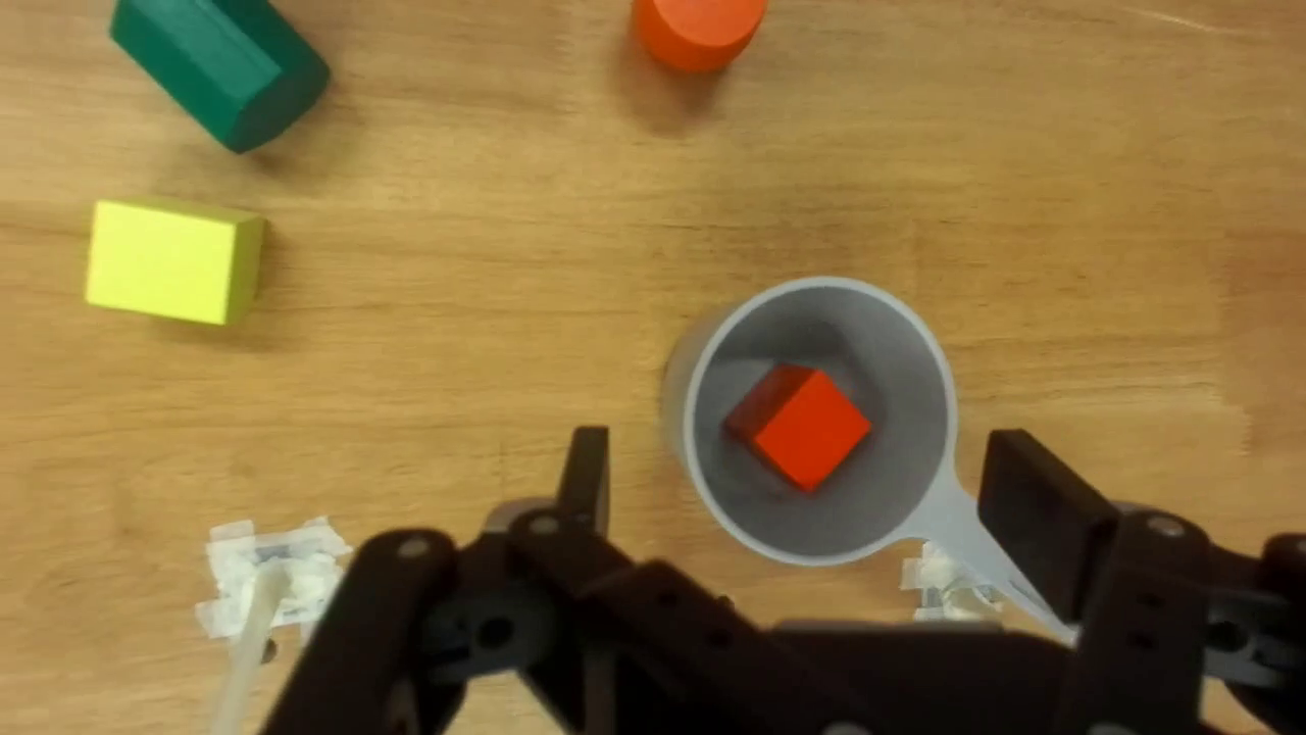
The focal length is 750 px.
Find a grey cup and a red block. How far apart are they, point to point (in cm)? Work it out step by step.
Grey cup: at (903, 461), depth ≈ 24.5 cm
Red block: at (814, 431), depth ≈ 24.7 cm
Difference in the image plane ≈ 3.0 cm
Depth difference = 24.7 − 24.5 = 0.2 cm
Total distance = √(difference in the image plane² + depth difference²) = √(3.0² + 0.2²) = 3.0 cm
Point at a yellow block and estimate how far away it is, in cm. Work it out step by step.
Position in the image: (161, 260)
Edges: (165, 317), (182, 202)
Apparent size = √((182 − 165)² + (317 − 202)²) = 116 px
Physical size ≈ 3.3 cm
Depth = focal length × physical size / apparent size = 750 × 3.3 / 116 = 21.3 cm
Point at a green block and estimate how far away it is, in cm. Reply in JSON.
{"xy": [227, 75], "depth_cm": 19.5}
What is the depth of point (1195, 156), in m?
0.31
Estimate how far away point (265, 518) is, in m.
0.24
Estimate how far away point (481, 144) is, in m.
0.25
